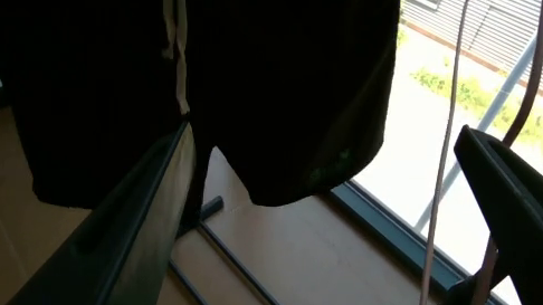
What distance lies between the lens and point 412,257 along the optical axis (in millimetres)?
1171

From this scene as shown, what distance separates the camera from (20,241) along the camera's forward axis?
1292 millimetres

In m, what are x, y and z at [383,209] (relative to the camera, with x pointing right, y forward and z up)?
(0.417, 1.304, -0.212)

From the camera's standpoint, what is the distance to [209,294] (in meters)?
1.125

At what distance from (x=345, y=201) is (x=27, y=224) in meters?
1.146

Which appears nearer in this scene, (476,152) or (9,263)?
(476,152)

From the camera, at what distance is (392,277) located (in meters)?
1.154

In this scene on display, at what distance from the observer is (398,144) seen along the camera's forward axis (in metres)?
1.215

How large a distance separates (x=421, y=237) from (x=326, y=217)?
0.338 meters

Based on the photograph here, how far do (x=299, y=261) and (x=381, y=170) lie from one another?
17.77 inches

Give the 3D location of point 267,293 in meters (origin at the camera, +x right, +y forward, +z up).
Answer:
(-0.010, 1.116, -0.437)

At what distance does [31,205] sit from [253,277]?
2.910 feet

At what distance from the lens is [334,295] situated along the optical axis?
1.116m

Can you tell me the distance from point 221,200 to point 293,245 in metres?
0.308

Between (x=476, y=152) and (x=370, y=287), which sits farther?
(x=370, y=287)

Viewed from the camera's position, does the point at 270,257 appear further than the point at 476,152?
Yes

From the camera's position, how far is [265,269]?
1171 mm

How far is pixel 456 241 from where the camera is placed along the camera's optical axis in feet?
3.832

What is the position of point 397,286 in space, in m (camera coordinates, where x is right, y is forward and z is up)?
(0.410, 1.135, -0.436)

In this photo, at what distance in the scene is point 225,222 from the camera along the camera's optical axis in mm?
1279

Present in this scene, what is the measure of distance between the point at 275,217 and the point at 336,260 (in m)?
0.264
